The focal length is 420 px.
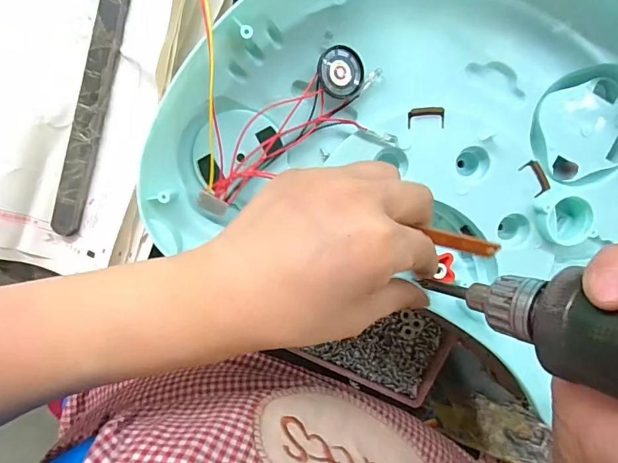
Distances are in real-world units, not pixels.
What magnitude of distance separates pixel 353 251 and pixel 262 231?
4.1cm

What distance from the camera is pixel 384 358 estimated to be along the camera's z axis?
0.31 m

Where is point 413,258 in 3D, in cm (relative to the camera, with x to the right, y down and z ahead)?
(4.4, 1.1, 17.5)

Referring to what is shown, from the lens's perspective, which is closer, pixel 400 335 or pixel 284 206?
pixel 284 206

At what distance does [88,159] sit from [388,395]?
260 millimetres

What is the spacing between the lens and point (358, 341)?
0.31m

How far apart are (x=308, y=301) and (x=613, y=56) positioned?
224 millimetres

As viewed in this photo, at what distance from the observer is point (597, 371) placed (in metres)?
0.14

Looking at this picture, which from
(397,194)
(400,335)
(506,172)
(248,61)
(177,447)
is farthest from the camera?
(400,335)

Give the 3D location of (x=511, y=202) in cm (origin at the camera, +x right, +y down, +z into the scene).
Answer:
(12.6, -1.8, 26.0)

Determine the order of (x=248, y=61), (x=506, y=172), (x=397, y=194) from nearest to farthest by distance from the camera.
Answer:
(x=397, y=194) < (x=248, y=61) < (x=506, y=172)

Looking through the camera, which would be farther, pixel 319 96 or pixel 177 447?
pixel 319 96

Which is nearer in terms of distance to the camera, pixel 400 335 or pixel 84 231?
pixel 84 231

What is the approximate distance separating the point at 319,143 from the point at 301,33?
0.06 meters

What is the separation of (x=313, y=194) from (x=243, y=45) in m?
0.10

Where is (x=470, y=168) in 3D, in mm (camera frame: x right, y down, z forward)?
(103, -41, 270)

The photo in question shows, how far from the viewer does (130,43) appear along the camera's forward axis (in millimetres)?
263

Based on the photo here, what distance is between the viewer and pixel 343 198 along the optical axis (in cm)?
16.8

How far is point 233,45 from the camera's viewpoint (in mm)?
221

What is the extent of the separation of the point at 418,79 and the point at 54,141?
9.02 inches

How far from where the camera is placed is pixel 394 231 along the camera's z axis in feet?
0.54

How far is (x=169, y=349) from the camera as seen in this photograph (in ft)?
0.54

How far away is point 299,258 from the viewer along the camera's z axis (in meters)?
0.17
